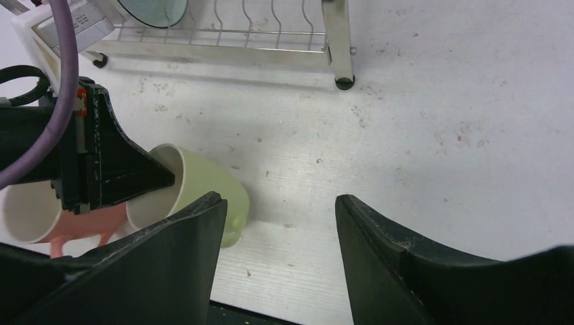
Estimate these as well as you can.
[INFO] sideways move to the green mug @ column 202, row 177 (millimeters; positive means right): -69
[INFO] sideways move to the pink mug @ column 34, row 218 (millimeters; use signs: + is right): -279
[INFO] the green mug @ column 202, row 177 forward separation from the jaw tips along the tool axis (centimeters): 7.2
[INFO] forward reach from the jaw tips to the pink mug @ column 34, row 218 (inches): 3.2
